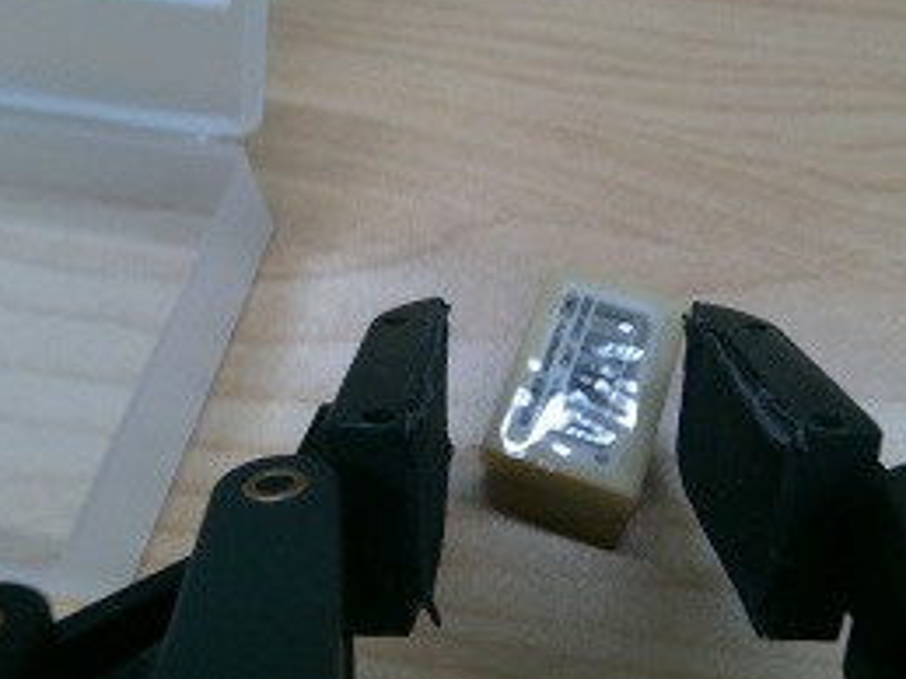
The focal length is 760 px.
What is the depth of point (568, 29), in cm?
16.2
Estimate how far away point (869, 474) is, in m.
0.070
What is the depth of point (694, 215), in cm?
13.9
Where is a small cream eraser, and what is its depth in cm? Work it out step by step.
Location: (568, 442)
Edges: (546, 526), (611, 289)
Size in pixels = √((611 − 546)² + (526 − 289)²) = 246 px
Actual size ≈ 3.7 cm
Distance = focal length × actual size / size in pixels = 760 × 3.7 / 246 = 11.4 cm
